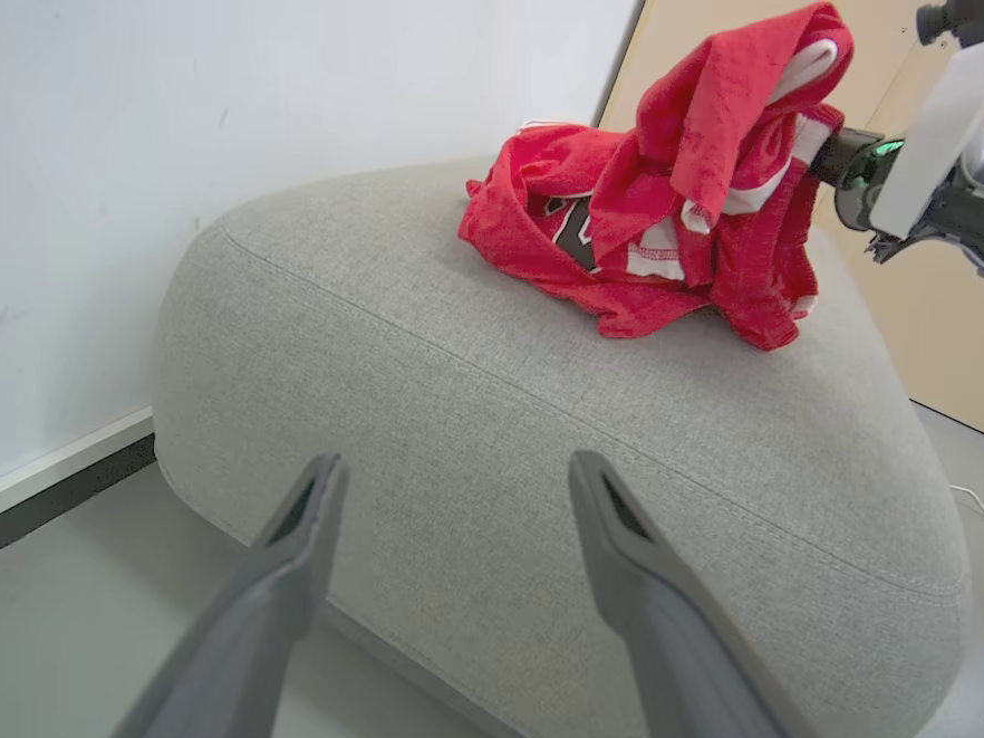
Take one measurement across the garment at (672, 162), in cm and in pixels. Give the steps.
Real size ≈ 17.7 cm
Endpoints: (509, 139), (818, 184)
Apparent size = √((818 - 509)² + (184 - 139)²) = 312 px
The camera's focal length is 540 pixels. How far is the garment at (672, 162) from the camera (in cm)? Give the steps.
Depth = focal length × real size / apparent size = 540 × 17.7 / 312 = 30.6 cm
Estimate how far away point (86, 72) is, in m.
0.36
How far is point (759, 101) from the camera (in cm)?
23.3
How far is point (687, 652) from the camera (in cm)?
6.6
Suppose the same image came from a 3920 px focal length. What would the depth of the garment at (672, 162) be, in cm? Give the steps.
Depth = focal length × real size / apparent size = 3920 × 17.7 / 312 = 222.4 cm
